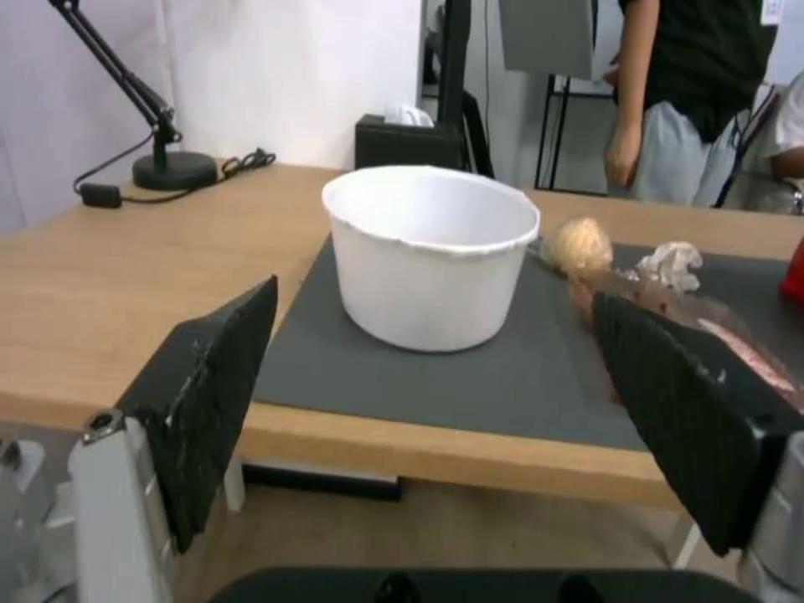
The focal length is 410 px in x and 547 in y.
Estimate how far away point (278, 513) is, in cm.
120.7
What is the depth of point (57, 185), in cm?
95.1
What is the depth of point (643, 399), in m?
0.099
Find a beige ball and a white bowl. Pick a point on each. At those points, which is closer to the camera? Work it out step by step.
Beige ball: at (576, 248), depth ~ 52.2 cm
White bowl: at (420, 249), depth ~ 33.8 cm
Depths: 33.8 < 52.2
Closer: white bowl
